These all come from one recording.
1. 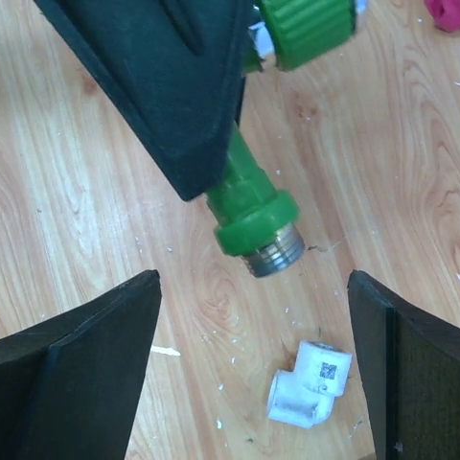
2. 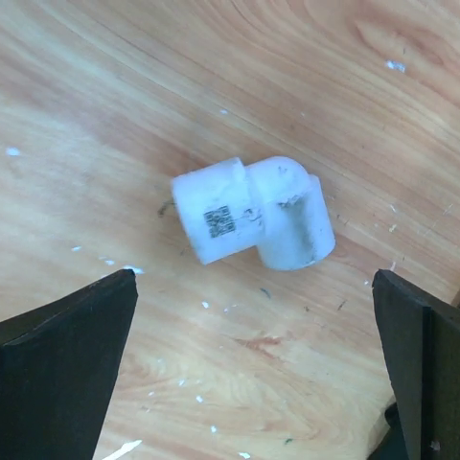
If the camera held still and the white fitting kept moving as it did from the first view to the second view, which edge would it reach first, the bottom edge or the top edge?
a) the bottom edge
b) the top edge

b

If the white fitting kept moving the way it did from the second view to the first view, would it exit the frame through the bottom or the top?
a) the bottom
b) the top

a

